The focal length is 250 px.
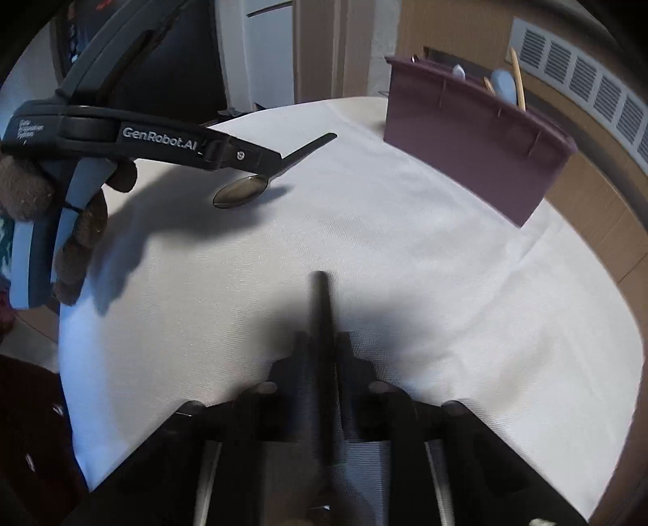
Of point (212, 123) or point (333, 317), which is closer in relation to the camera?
point (333, 317)

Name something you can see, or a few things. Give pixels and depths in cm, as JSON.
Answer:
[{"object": "dark utensil handle", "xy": [319, 291], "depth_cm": 14.1}, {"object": "caddy", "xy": [465, 146], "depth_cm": 17.5}, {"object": "spoon", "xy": [240, 192], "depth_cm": 17.5}]

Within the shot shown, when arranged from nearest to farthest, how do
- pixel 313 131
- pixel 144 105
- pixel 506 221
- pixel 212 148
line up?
pixel 212 148 → pixel 506 221 → pixel 313 131 → pixel 144 105

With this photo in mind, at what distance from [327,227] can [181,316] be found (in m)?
0.111

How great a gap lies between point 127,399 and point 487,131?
0.319m

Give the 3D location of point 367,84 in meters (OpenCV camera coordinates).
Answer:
(0.075, -0.315, 0.320)

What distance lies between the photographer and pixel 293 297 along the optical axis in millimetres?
139

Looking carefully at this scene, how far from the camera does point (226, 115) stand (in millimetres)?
1205

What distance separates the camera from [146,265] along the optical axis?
148 millimetres

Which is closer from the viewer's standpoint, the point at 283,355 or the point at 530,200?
the point at 283,355

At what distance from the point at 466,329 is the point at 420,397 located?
0.051 m

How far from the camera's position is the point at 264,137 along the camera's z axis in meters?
0.239

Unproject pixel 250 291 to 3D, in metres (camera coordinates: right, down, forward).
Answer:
(-0.042, 0.009, 0.140)

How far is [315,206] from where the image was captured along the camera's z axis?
17.9 cm

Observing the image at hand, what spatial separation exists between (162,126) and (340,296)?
0.123 metres

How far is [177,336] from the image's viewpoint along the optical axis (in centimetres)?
12.2

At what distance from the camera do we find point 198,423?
6.1cm

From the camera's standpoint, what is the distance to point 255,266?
149 mm
